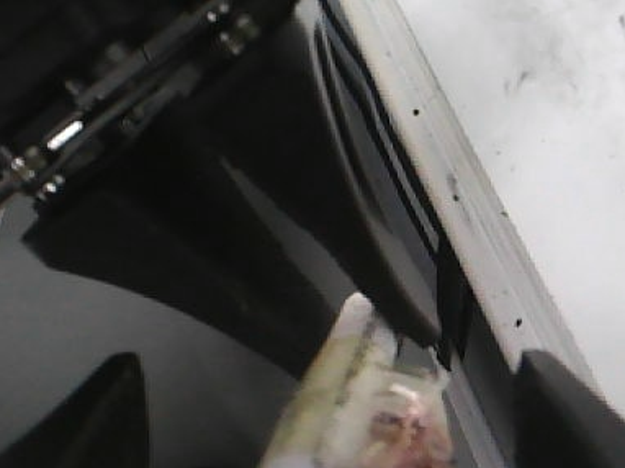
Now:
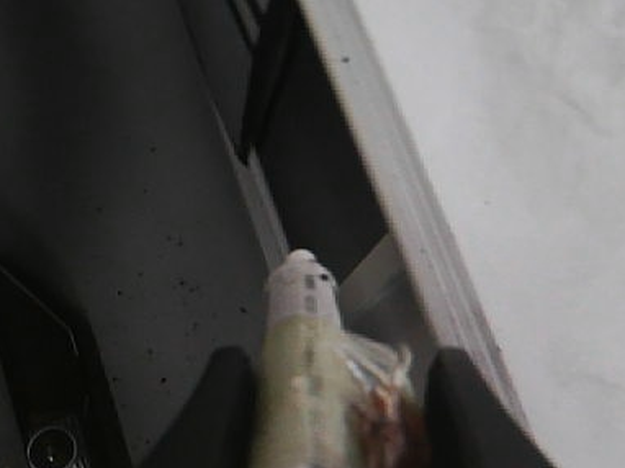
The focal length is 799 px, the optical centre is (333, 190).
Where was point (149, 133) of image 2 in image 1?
hidden
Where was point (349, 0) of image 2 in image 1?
[517, 244]
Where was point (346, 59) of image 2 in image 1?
[520, 322]
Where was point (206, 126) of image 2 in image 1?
hidden
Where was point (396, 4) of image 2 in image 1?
[579, 247]
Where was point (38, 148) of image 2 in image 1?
[255, 352]
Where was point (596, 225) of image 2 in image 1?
out of view
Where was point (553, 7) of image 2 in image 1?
out of view
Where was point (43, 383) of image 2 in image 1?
out of view
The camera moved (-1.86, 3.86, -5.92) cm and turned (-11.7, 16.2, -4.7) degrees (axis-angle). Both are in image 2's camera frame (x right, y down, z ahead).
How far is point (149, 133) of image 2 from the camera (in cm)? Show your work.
Same point in image 1: hidden, so can't triangulate
Depth by eye ~ 116.1 cm
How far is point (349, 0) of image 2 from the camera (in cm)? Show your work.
Same point in image 1: (517, 244)
Lens distortion: small
Corrected for the turn = (517, 244) rotated by (11.7, -16.2, 4.7) degrees = (290, 85)
Disparity in y = 85 - 0 = 85 px
Pixels from centre = 85 - 190 = -105 px
Depth = (focal length * move down - pixels from centre * move ahead) / disparity = (799 * 3.86 - (-105) * (-5.92)) / 85 = (3084.14 - 621.6) / 85 = 2462.54 / 85 = 29.0 cm
